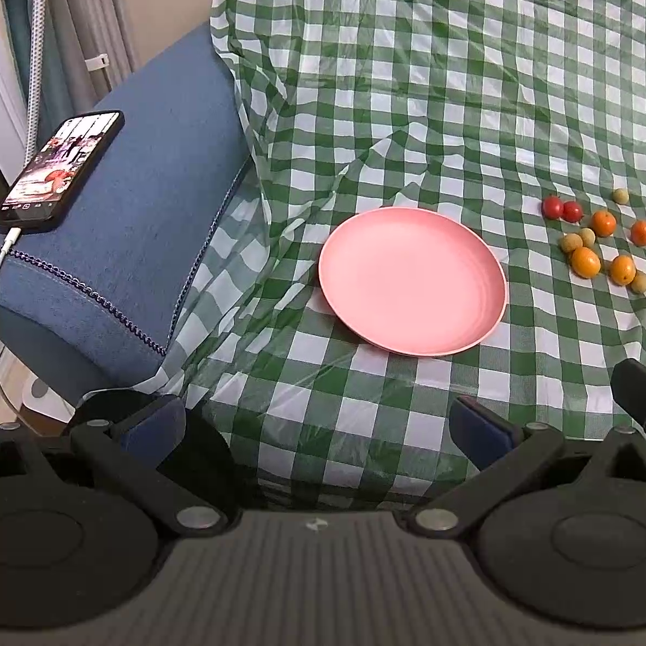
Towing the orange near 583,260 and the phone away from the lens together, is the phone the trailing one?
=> yes
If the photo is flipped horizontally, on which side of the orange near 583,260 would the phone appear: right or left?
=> right
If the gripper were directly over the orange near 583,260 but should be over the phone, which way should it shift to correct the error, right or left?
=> left
